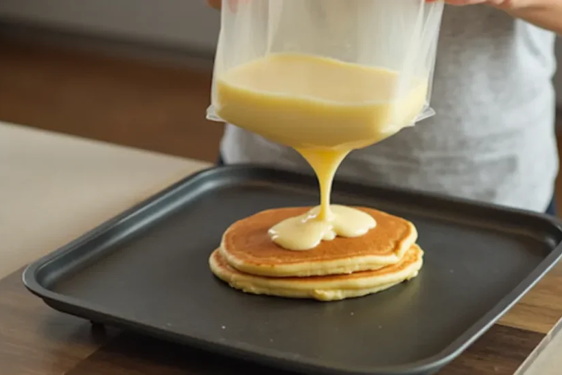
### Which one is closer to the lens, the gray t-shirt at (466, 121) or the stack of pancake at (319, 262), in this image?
The stack of pancake

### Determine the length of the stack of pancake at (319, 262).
About 0.16 m

